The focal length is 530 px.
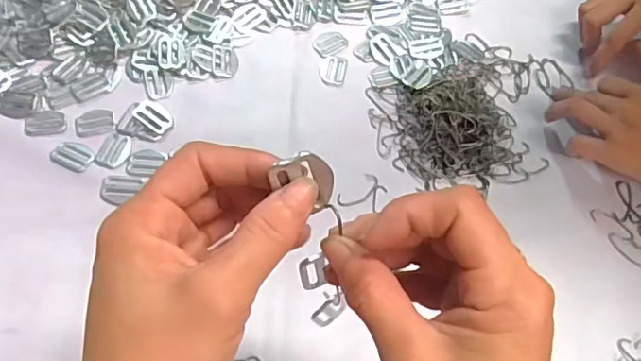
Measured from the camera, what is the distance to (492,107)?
1.561 feet

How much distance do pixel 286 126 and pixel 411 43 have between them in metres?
0.149

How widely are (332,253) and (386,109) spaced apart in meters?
0.281

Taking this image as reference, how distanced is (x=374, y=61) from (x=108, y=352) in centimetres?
38.5

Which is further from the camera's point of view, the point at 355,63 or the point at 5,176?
the point at 355,63

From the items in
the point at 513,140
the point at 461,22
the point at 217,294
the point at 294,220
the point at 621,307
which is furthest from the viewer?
the point at 461,22

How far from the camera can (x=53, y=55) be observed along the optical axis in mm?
477

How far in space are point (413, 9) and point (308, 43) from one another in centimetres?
11.5

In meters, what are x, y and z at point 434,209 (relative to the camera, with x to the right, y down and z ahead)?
(0.040, 0.010, 0.189)

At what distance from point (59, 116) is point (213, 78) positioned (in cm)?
13.3

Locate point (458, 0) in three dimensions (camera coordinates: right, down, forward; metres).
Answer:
(0.140, -0.183, 0.540)

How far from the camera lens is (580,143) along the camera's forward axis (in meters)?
0.429

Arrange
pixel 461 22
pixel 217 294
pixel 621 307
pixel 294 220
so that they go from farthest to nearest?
pixel 461 22
pixel 621 307
pixel 294 220
pixel 217 294

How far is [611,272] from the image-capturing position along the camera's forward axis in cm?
40.7

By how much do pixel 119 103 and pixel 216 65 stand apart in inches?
3.57

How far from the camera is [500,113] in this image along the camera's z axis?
0.474m

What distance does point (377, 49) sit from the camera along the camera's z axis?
1.652 feet

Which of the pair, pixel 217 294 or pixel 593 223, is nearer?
pixel 217 294

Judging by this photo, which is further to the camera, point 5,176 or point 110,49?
point 110,49

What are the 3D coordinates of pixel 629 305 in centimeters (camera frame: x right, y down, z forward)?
(23.0, 9.3, 39.7)

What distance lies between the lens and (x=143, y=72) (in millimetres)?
475

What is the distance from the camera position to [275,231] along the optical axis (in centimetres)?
19.1

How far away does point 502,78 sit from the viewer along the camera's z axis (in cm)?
49.7
